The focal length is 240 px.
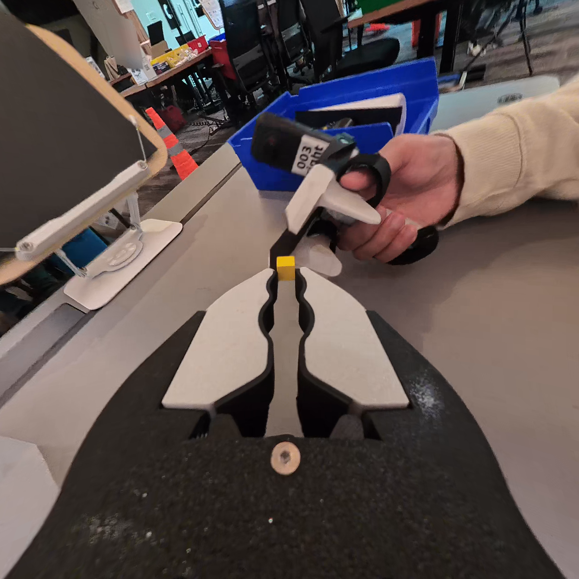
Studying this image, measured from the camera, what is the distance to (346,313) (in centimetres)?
9.4

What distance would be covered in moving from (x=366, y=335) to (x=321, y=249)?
144 millimetres

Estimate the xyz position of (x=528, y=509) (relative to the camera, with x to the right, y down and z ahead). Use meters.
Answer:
(0.142, 0.131, 0.145)

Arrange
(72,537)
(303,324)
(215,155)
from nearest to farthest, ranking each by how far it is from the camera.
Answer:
(72,537), (303,324), (215,155)

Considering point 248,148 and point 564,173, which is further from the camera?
point 248,148

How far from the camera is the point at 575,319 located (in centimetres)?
19.7

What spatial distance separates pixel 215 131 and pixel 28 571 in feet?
13.702

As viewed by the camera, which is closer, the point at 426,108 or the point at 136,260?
the point at 426,108

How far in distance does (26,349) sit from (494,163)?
2.191ft

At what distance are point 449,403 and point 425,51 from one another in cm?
188.2

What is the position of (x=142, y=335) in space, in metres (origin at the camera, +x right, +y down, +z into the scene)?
(-0.203, 0.063, 0.335)

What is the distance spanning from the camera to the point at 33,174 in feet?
1.030

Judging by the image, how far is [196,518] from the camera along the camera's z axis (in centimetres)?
4.1

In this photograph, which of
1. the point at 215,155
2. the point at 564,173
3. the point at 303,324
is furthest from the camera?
the point at 215,155

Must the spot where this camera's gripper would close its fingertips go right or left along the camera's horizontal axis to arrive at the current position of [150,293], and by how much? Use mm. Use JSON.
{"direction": "left", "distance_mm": 223}

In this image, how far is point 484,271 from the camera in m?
0.245

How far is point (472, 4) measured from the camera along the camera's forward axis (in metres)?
2.315

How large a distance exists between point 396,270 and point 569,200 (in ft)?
0.657

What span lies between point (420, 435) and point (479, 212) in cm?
27.2

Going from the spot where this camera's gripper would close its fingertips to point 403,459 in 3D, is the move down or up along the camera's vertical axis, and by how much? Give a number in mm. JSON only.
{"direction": "down", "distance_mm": 44}

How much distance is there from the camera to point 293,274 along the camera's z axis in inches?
5.11

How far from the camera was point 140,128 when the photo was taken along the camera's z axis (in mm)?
398

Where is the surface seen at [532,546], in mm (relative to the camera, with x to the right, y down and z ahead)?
(42, 44, 41)

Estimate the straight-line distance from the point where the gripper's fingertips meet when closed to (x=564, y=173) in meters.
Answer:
0.273

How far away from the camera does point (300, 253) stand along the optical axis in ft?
0.680

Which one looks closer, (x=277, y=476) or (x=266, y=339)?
(x=277, y=476)

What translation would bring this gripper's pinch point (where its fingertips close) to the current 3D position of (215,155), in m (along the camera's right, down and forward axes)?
(-0.217, -0.385, 0.575)
